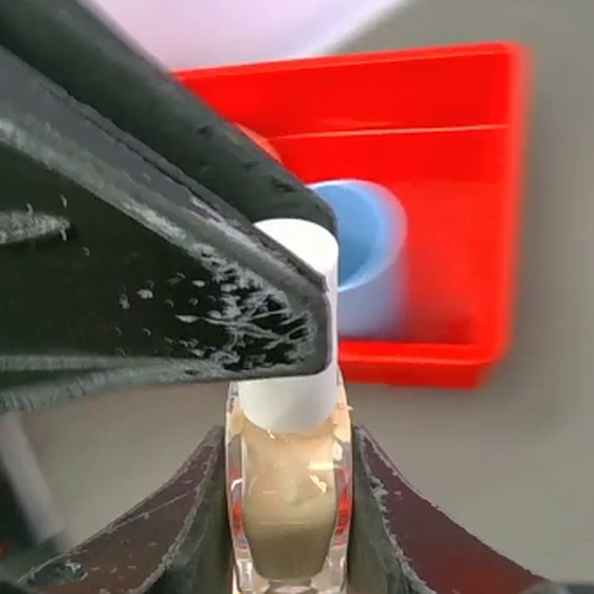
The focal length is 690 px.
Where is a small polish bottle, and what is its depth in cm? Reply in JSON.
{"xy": [286, 421], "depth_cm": 10.7}
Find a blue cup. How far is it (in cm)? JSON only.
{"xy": [368, 211], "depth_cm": 44.0}
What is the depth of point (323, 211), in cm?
10.1
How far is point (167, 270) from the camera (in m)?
0.08
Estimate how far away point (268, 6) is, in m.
0.74
